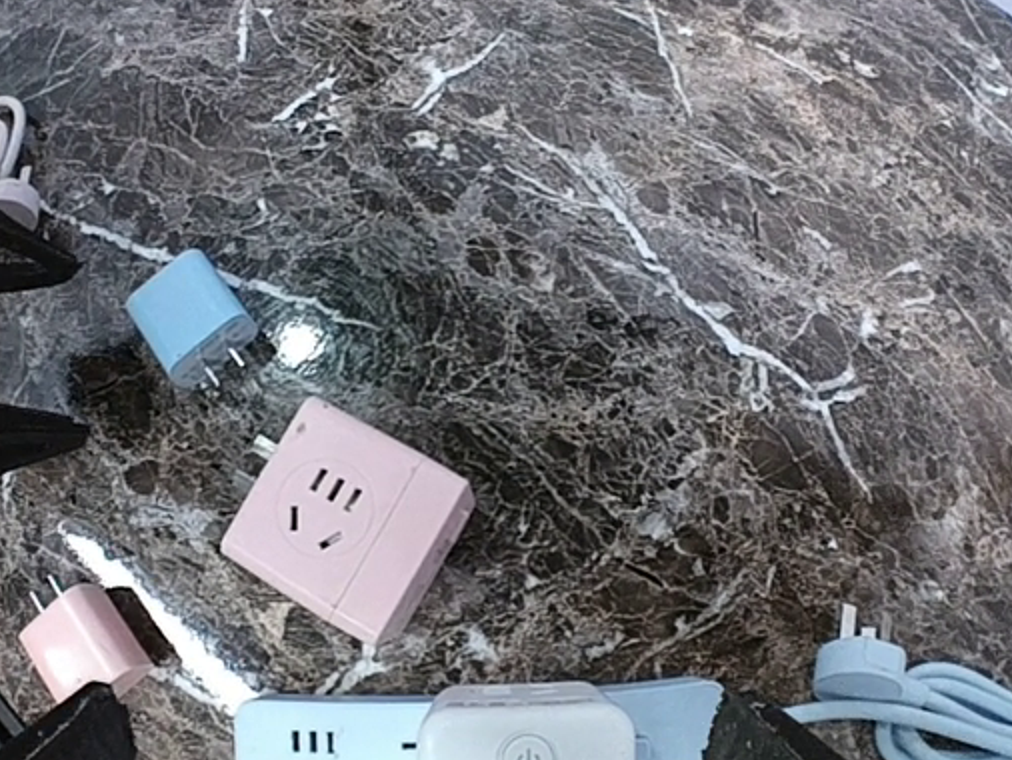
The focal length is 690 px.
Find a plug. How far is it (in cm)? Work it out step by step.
Pixel: (351, 521)
Edges: (301, 603), (396, 441)
Span in the image = sqrt((396 - 301)^2 + (603 - 441)^2) = 188 px
True span: about 5.8 cm
Distance from the camera = focal length * true span / span in the image = 690 * 5.8 / 188 = 21.3 cm
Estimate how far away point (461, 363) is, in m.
0.279
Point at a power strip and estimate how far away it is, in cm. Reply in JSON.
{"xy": [325, 757], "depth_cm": 21.3}
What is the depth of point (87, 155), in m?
0.340
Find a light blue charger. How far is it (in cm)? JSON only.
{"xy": [187, 311], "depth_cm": 26.9}
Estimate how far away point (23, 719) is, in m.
0.252
